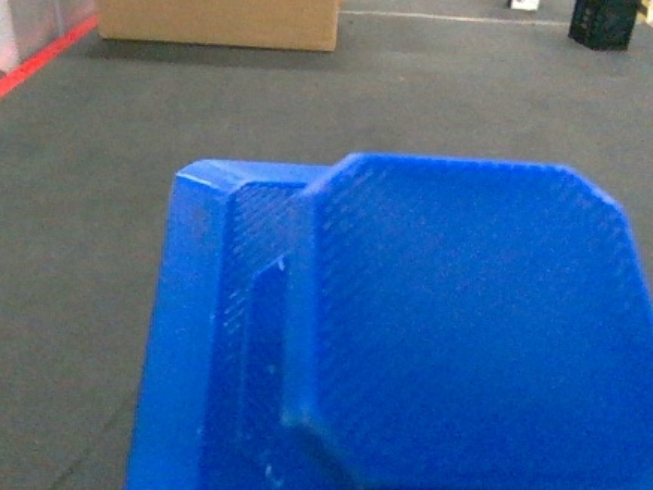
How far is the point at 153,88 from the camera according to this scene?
94.1 cm

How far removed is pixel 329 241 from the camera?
0.218 feet

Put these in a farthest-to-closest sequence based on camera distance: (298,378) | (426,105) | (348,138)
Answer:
(426,105)
(348,138)
(298,378)

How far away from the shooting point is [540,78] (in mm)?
1103

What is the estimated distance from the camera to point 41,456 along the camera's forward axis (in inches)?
14.51

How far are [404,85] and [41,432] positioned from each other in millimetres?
809

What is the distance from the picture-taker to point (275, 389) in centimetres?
6.8

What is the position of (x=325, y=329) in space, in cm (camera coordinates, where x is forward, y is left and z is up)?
(6.3, 0.0, -0.9)

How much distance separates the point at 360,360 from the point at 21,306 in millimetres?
492

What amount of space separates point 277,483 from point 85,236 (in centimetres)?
56.3

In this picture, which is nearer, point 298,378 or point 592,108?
point 298,378

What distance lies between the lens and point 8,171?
2.249 ft

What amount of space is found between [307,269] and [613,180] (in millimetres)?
785

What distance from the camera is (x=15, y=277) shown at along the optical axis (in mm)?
515

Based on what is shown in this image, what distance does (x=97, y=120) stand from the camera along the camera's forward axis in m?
0.83

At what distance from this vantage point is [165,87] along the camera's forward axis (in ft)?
3.12

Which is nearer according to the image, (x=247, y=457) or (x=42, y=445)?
(x=247, y=457)

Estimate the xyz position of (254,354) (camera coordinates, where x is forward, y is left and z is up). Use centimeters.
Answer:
(7.3, 0.9, -1.3)

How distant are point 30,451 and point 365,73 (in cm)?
85.7

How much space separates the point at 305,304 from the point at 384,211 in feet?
0.05

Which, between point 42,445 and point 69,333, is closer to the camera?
point 42,445

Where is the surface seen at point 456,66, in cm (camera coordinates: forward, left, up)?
(113.2, -24.2, 33.5)

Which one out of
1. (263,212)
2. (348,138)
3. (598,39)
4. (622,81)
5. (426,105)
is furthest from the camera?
(598,39)
